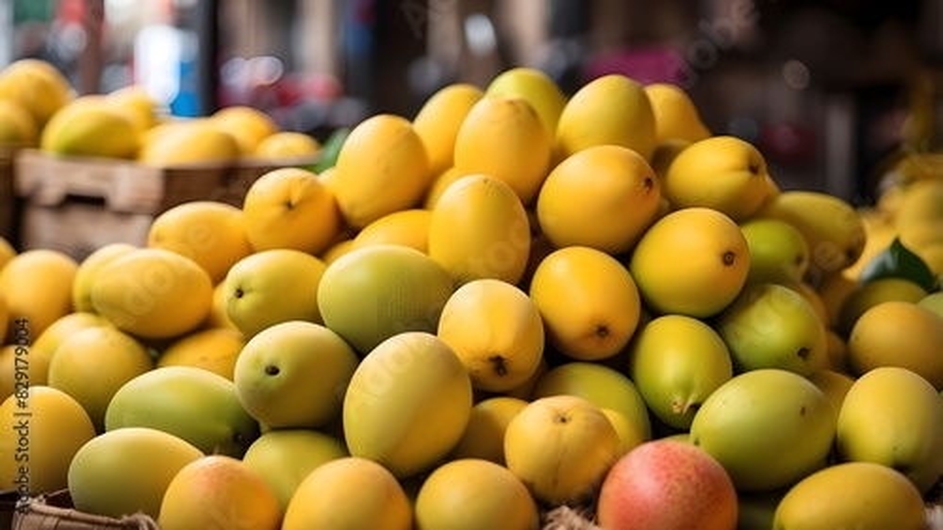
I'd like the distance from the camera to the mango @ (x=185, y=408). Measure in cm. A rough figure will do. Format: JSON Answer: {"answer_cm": 133}
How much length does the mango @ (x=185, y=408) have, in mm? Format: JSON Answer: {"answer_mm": 106}
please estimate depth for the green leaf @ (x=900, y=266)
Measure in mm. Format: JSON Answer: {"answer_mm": 1596}
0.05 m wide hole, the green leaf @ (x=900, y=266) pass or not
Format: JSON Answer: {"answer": true}
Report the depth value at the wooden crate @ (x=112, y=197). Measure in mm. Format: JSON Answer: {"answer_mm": 1741}
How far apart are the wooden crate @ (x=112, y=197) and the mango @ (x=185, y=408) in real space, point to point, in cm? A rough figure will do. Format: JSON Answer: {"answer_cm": 46}
